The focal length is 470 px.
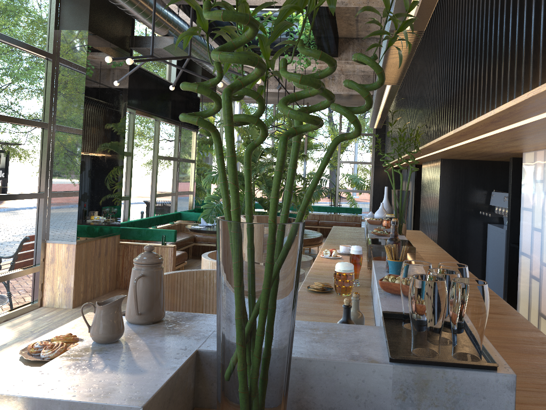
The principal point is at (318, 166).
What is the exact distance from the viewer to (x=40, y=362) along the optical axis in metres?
1.49

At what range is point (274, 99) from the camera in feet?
44.8

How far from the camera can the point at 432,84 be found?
479cm

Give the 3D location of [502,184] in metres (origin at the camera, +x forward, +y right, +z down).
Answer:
(6.99, 2.72, 0.26)

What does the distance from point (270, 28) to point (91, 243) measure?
5.27 meters

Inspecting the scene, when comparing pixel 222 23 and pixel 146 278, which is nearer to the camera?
pixel 146 278

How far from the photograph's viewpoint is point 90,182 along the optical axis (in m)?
5.80

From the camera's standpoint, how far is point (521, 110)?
223 centimetres

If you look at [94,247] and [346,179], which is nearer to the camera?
[94,247]

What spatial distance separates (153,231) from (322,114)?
7868 mm

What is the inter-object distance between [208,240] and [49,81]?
166 inches

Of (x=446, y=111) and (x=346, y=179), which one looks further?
(x=346, y=179)

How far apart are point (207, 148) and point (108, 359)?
30.3 ft

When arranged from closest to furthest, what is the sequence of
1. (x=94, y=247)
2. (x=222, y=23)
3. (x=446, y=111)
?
(x=446, y=111) < (x=94, y=247) < (x=222, y=23)

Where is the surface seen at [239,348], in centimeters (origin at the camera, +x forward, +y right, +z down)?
(100, -17, 38)

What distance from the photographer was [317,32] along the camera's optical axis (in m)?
7.79

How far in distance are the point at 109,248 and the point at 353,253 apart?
4.69m

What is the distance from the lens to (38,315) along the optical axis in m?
5.24

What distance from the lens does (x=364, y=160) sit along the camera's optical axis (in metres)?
13.5

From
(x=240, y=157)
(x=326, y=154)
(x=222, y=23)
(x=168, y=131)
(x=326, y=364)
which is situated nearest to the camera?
(x=326, y=154)

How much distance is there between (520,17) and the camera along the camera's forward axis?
2.17 m

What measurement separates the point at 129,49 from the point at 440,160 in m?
4.75

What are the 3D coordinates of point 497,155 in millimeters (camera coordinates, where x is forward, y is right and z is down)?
(5632, 2130, -143)
